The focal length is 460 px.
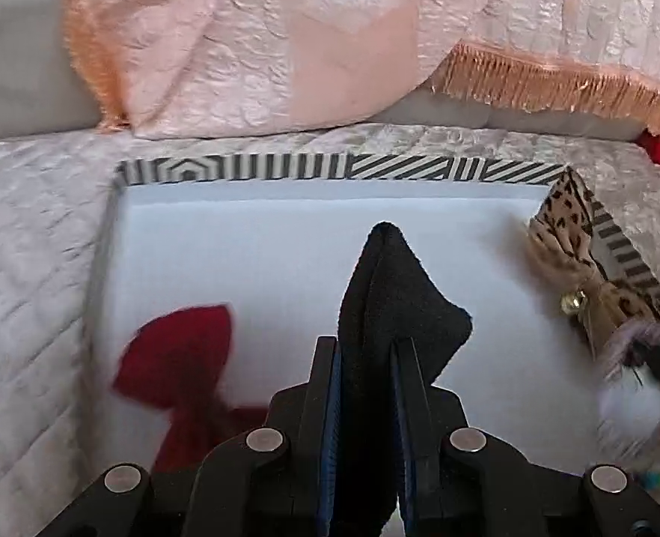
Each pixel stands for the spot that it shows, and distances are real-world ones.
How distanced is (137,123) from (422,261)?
0.25m

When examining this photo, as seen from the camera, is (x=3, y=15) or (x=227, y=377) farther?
(x=3, y=15)

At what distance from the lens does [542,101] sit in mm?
383

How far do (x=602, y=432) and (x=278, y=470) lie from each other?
215 millimetres

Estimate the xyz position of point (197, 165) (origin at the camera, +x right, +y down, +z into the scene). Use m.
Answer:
(-0.081, -0.061, 0.266)

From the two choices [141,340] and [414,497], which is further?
[141,340]

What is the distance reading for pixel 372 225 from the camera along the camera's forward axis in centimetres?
29.4

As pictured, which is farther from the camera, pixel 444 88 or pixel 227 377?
pixel 444 88

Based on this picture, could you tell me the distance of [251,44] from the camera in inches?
12.75

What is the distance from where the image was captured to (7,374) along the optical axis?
7.59 inches

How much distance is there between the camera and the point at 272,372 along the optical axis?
21.6 centimetres

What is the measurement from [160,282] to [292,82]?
19.2 centimetres

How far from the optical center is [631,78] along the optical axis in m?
0.37

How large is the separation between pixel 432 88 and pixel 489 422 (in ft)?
0.92

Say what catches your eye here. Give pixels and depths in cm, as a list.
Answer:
- black fabric bow [396, 308]: 12.5 cm
- white tray [236, 249]: 26.5 cm
- red bow [179, 353]: 19.6 cm

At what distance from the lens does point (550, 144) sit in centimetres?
42.4

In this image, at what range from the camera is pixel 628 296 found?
221 millimetres

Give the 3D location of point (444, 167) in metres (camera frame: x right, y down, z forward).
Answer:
(0.078, -0.069, 0.304)
